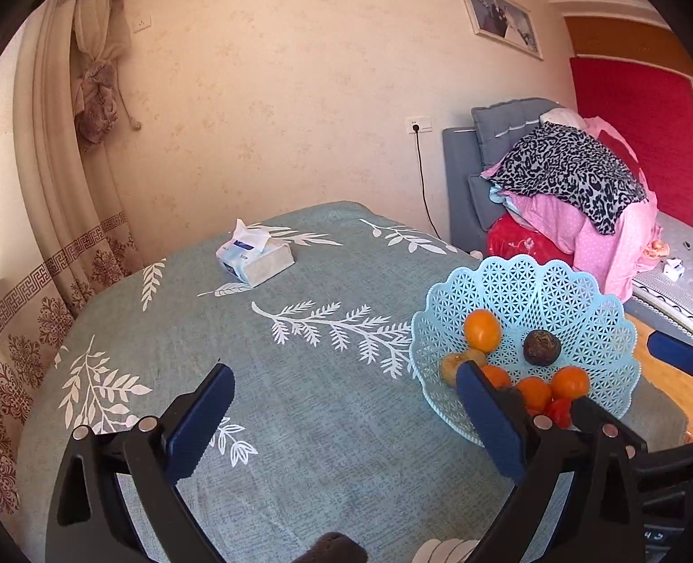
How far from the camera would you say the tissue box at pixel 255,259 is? 0.422 m
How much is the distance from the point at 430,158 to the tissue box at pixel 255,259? 1.388 m
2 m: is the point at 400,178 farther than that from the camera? No
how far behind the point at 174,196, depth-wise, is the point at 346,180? 0.311 m
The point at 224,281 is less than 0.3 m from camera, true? No
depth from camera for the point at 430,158 1.453 m
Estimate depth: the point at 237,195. 1.129 m
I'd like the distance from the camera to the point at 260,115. 1.024 m
